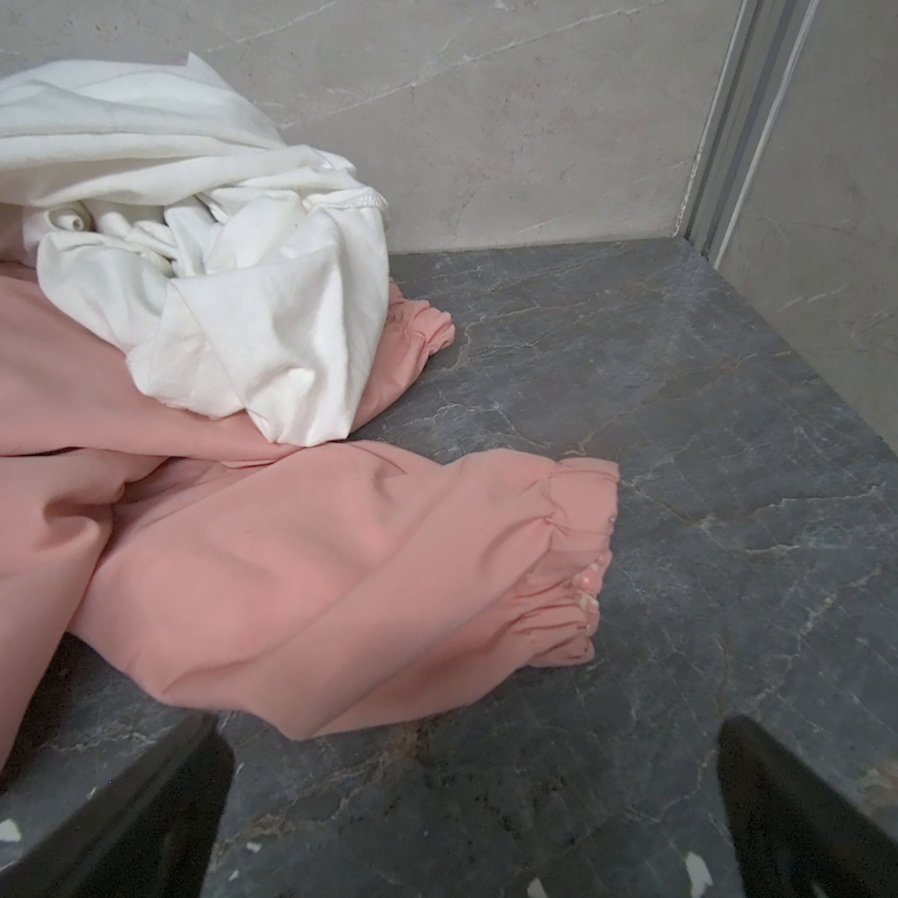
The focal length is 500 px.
[request] What's the approach distance from the fingertips to the pink garment @ <435, 600>?
A) 1.5 inches
B) 2.3 inches
[reply] B)
[request] How far must the end effector move forward until its tips are level with the white cloth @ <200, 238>?
A) 5.3 inches
B) 8.0 inches
[reply] B)
[request] Which way should you move, and how far in each direction, so you point directly at the white cloth?
A) left by 5.1 inches, up by 2.5 inches
B) right by 5.1 inches, up by 2.5 inches
C) left by 5.1 inches, down by 2.5 inches
D) right by 5.1 inches, down by 2.5 inches
[reply] A)
[request] Hey, is the hand aimed at the pink garment @ <435, 600> to within about 2 inches?
A) No
B) Yes
[reply] B)
